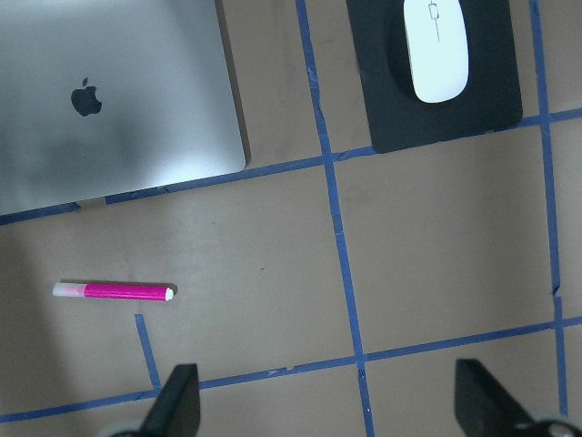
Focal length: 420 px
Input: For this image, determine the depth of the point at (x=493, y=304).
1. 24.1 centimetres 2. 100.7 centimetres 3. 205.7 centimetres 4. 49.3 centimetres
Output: 4
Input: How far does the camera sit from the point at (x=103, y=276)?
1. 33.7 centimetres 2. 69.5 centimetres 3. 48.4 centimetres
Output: 3
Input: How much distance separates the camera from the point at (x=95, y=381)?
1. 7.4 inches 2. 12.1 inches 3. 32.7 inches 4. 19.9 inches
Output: 4
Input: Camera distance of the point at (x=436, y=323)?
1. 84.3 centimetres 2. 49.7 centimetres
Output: 2
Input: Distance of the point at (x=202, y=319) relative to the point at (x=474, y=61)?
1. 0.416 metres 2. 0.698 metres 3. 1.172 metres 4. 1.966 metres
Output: 1
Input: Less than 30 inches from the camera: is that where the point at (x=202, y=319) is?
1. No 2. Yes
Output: 2
